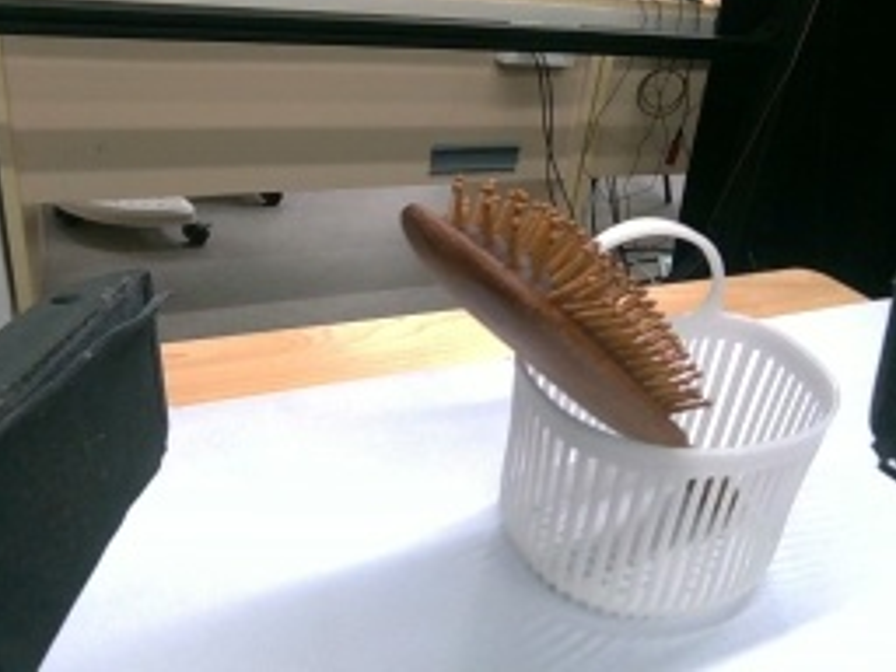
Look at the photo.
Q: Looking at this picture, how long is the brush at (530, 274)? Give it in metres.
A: I make the brush at (530, 274) about 0.106 metres.
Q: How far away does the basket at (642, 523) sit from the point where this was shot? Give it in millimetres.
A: 284 millimetres from the camera.
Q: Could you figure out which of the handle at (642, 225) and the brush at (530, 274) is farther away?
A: The handle is more distant.
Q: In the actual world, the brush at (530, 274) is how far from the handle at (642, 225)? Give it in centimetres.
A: It comes to 12.1 centimetres.
